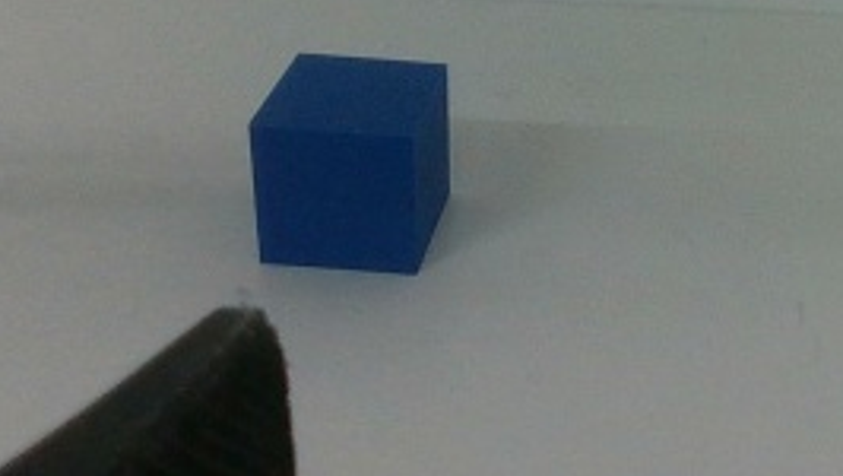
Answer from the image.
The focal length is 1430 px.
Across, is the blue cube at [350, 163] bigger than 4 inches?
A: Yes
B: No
B
